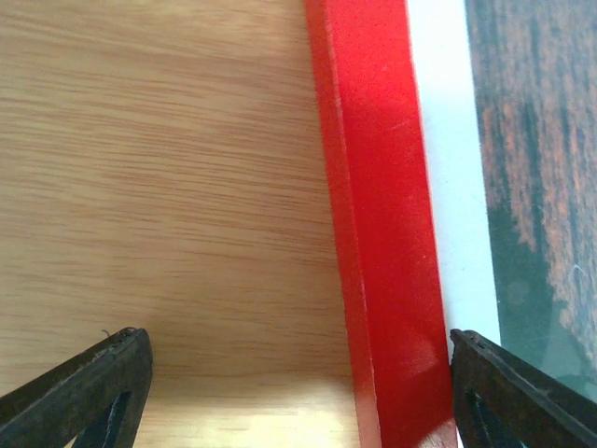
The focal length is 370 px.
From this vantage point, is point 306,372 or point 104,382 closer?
point 104,382

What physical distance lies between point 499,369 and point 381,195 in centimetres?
4.5

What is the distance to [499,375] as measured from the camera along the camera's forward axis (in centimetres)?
7.4

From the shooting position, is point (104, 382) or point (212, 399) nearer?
point (104, 382)

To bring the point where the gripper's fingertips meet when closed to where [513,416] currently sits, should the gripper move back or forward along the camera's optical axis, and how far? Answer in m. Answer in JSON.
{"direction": "back", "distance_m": 0.025}

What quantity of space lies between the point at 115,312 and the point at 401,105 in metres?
0.09

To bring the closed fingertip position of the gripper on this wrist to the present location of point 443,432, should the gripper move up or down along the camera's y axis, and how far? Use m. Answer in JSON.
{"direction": "down", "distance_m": 0.020}

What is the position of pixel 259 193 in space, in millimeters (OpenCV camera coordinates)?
(-10, -8, 104)

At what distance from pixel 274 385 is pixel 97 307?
0.05 meters

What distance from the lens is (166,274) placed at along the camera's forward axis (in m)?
0.10

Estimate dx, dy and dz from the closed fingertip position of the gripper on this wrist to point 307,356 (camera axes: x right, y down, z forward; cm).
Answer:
(0.3, 0.6, 1.1)

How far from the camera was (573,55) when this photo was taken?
0.384 ft

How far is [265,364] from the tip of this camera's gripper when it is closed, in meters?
0.01

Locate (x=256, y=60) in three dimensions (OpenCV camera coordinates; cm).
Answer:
(-1.1, -4.6, 10.3)

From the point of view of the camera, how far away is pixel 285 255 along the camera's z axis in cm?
10.5

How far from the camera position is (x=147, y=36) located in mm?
99

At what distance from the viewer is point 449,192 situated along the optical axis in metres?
0.11

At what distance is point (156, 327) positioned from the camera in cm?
10.0

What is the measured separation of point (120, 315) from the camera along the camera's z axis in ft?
0.32

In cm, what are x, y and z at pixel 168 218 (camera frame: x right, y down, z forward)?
(-3.5, -0.1, 10.0)

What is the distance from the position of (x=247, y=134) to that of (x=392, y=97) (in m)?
0.04

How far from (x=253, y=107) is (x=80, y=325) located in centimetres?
7.6

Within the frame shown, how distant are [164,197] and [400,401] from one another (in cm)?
8.2

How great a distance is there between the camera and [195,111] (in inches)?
3.98
